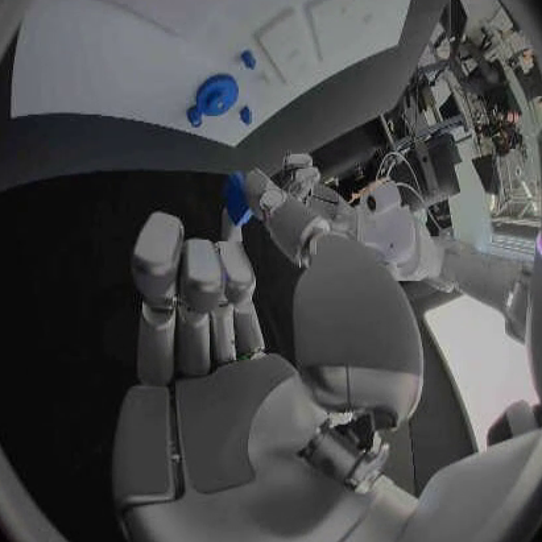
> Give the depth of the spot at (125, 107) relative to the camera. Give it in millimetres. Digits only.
128
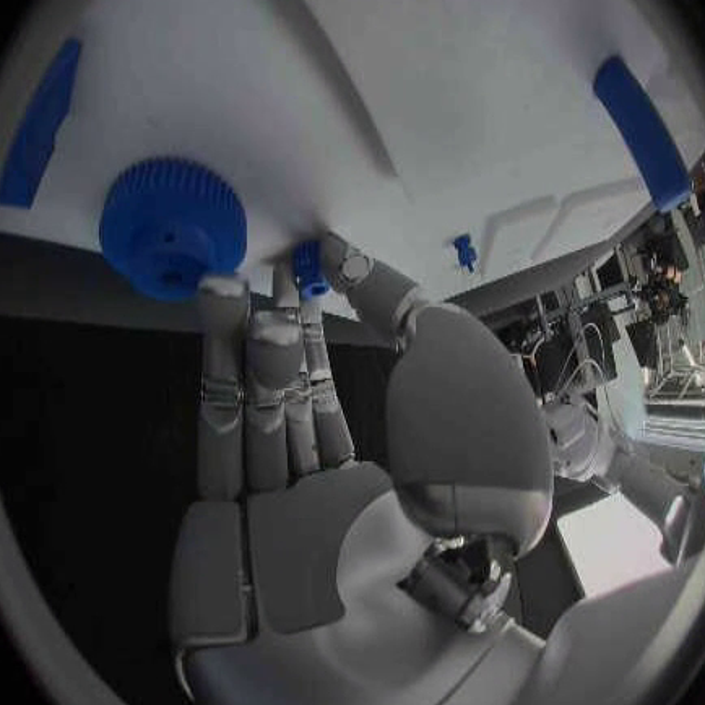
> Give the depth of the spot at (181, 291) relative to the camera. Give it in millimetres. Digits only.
74
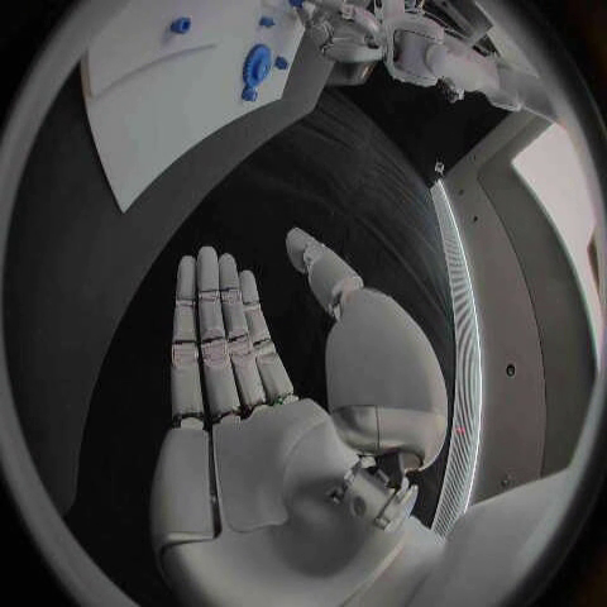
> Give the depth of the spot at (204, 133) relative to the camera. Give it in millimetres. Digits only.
177
